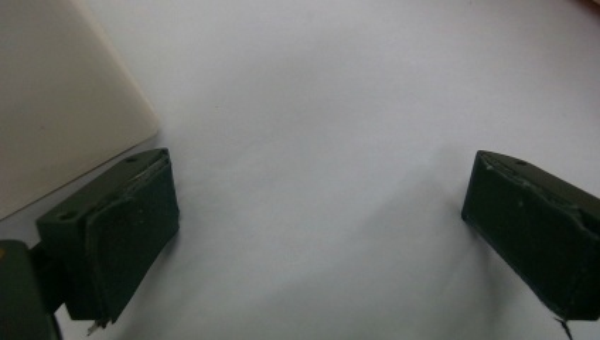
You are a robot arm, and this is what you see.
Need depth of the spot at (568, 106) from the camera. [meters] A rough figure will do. 0.12 meters
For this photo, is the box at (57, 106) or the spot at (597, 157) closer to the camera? the box at (57, 106)
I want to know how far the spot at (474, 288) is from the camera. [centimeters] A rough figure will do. 8 centimeters
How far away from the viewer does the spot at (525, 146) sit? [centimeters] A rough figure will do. 11 centimeters
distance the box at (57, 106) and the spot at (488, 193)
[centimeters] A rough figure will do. 11 centimeters
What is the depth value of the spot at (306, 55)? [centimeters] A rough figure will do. 12 centimeters
